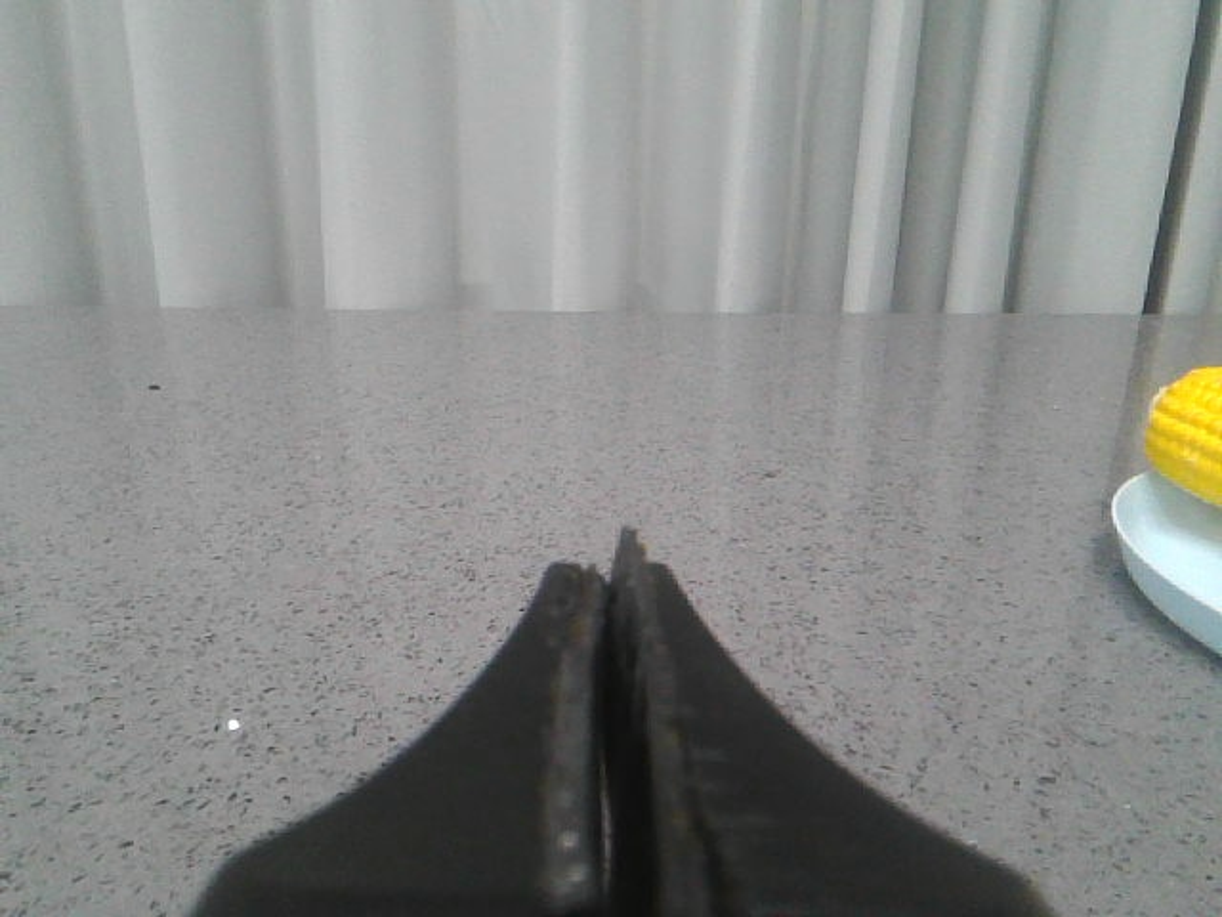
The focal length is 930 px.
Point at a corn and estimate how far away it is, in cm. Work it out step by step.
Pixel: (1186, 411)
Edges: (1183, 377), (1183, 488)
Apparent span = 488 - 377 = 111 px
Physical span ~ 4.5 cm
Distance = focal length * physical span / apparent span = 930 * 4.5 / 111 = 37.7 cm
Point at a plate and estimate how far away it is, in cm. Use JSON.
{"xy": [1169, 530], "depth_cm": 36.2}
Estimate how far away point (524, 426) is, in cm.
48.2
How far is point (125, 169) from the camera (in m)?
0.709
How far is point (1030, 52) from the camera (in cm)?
71.1
